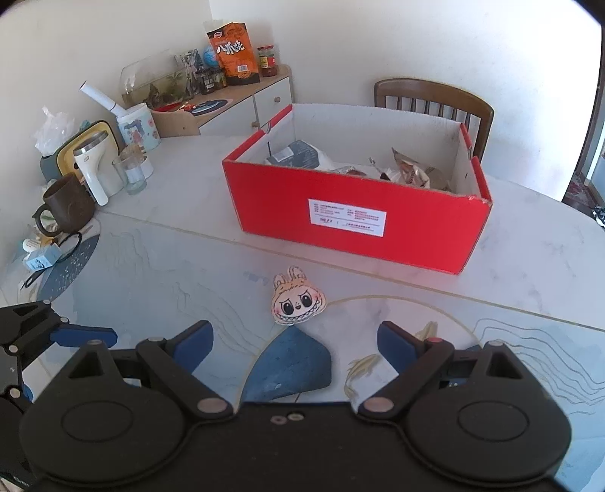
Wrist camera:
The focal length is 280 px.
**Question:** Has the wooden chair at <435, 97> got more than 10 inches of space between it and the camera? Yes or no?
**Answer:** yes

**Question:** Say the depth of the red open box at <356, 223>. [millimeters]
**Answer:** 283 millimeters

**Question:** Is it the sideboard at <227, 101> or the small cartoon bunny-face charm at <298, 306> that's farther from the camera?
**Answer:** the sideboard

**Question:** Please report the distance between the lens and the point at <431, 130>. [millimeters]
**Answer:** 354 millimeters

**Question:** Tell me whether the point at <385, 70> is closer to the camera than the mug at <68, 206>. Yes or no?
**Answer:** no

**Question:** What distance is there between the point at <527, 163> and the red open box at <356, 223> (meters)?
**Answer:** 1.088 meters

